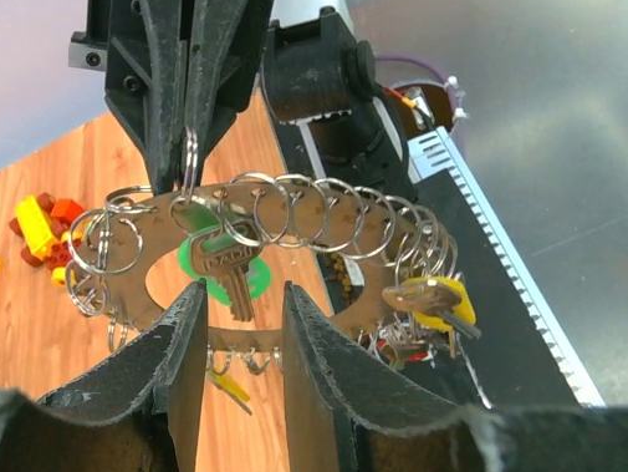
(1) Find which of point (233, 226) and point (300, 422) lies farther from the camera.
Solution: Point (233, 226)
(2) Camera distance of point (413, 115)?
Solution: Around 55.1 centimetres
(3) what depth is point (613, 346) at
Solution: Around 38.0 centimetres
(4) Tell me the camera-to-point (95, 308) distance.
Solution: Around 16.2 centimetres
